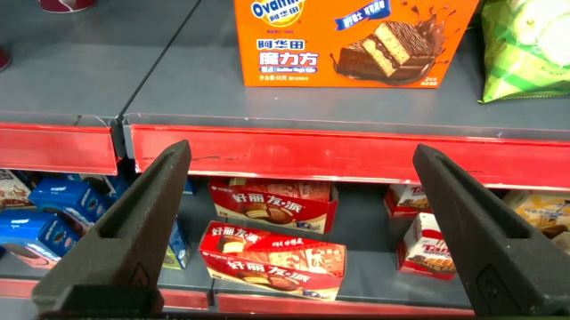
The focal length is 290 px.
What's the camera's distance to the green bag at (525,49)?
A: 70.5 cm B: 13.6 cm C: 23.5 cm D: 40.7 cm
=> C: 23.5 cm
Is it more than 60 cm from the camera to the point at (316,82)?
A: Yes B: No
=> B: No
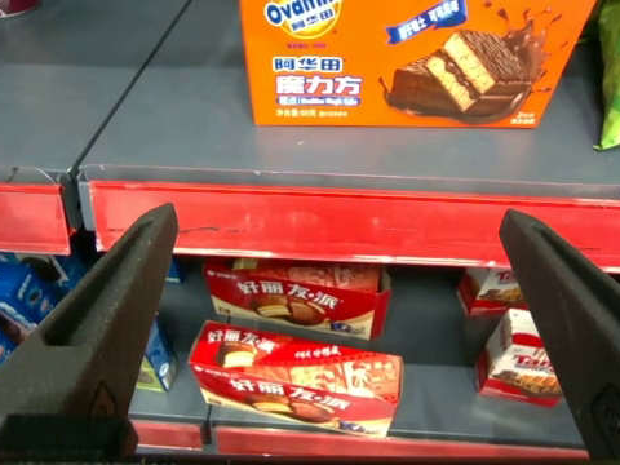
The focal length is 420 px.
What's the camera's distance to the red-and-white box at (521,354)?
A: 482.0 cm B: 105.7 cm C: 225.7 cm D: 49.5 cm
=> D: 49.5 cm
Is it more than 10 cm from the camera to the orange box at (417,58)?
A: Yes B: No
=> A: Yes
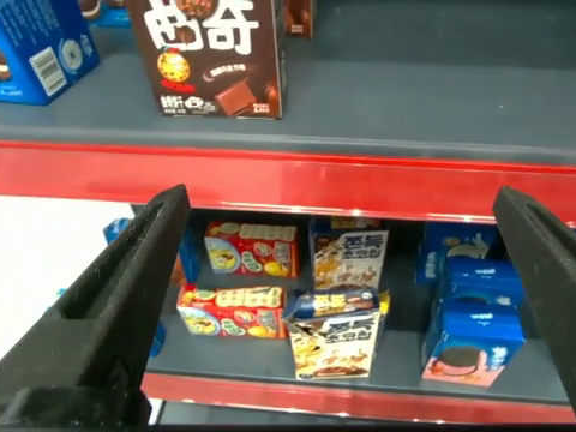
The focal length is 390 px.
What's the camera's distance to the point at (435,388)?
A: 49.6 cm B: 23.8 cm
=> A: 49.6 cm
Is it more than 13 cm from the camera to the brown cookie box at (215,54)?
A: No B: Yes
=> B: Yes
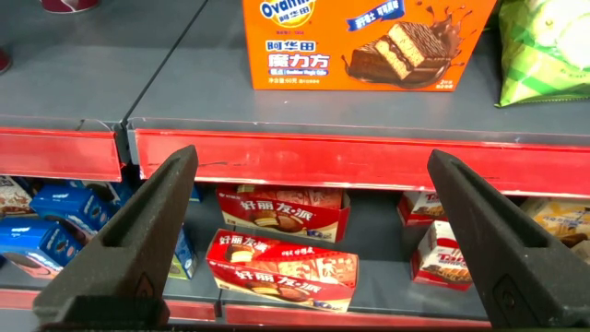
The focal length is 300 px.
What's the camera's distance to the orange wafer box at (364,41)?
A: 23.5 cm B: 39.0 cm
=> A: 23.5 cm
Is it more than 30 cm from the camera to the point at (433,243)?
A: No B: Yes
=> B: Yes
